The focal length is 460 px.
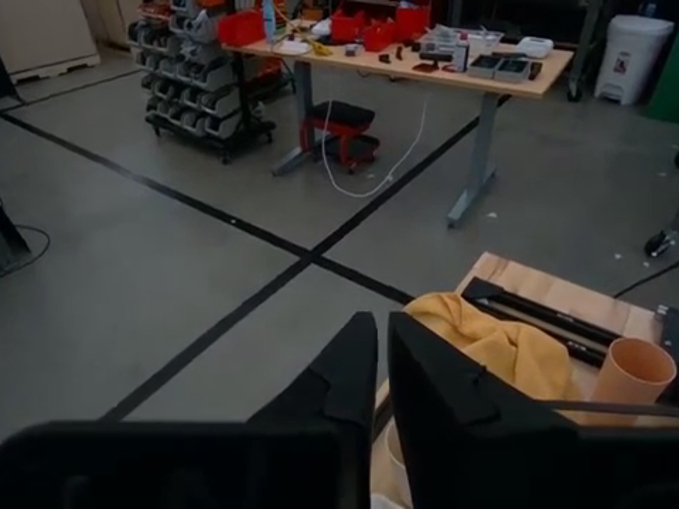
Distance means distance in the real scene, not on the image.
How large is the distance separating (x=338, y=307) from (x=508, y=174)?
1.703 metres

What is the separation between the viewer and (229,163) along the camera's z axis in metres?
3.303

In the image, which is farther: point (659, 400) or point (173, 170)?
point (173, 170)

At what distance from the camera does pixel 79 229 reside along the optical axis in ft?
8.616

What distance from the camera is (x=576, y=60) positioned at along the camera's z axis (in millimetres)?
4158

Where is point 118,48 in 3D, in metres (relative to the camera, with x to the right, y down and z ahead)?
(-2.515, -2.339, 5.229)

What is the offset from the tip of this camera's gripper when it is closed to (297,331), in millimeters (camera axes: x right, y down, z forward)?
(-192, 314, 1879)

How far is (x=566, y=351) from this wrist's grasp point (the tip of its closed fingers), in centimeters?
68.3

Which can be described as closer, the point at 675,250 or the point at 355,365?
the point at 355,365

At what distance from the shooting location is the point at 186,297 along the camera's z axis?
2.179 m

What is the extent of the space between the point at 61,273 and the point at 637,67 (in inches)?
178.53

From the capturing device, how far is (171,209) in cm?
279.8

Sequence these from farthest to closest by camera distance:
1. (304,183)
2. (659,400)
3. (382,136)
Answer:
(382,136) > (304,183) > (659,400)

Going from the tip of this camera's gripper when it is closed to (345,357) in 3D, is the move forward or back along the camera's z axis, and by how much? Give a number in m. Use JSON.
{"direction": "back", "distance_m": 0.029}

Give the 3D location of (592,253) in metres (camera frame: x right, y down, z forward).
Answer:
(1.328, -0.004, 2.375)

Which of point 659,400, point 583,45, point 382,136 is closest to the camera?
point 659,400

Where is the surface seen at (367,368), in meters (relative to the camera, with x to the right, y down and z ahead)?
(0.005, 0.019, 0.076)

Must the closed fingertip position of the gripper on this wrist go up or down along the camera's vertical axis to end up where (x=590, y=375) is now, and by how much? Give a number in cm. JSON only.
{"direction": "down", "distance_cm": 17.3}

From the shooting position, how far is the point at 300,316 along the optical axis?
6.791 ft

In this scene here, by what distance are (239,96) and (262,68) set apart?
646 mm

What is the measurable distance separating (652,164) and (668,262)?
3.904 feet

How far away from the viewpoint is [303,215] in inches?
108.28

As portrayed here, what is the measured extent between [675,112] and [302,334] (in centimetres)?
360.0

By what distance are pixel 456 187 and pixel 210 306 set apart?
173.3cm

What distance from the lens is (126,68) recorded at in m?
5.037

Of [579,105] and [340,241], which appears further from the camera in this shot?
[579,105]

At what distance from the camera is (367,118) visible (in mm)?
3072
